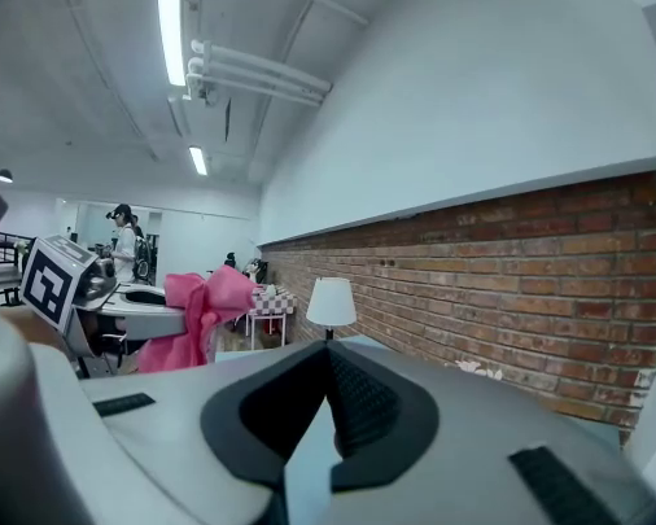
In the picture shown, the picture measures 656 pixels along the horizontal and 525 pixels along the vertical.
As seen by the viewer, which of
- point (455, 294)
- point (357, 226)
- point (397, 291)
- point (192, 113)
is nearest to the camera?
point (455, 294)

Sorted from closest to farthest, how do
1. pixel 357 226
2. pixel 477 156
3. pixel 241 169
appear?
pixel 477 156
pixel 357 226
pixel 241 169

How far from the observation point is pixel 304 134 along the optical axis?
1.922 metres

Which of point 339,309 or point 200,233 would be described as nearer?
point 339,309

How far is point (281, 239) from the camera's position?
7.929 feet

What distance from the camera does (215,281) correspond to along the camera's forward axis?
0.194m

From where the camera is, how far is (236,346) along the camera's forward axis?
7.294ft

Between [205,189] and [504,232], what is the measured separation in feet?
17.244

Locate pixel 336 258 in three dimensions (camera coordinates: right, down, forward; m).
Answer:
(0.063, -0.028, 1.461)

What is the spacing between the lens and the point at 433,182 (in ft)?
1.967

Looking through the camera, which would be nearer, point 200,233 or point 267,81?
point 267,81

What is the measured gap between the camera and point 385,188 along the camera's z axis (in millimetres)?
818

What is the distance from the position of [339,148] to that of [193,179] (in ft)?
14.531

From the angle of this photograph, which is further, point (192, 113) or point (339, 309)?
point (192, 113)

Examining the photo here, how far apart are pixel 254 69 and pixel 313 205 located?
1.338 m

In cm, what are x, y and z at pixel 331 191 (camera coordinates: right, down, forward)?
(2.3, -49.5, 129.3)

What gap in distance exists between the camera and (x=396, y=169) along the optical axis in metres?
0.757

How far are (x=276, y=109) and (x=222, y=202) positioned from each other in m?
2.974

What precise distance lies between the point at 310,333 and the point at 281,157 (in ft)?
8.585

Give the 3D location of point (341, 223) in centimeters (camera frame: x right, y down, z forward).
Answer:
(8.2, -23.4, 115.5)

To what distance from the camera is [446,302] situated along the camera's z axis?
0.697 meters

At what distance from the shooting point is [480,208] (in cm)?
57.0

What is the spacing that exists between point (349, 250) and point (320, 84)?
149.4cm
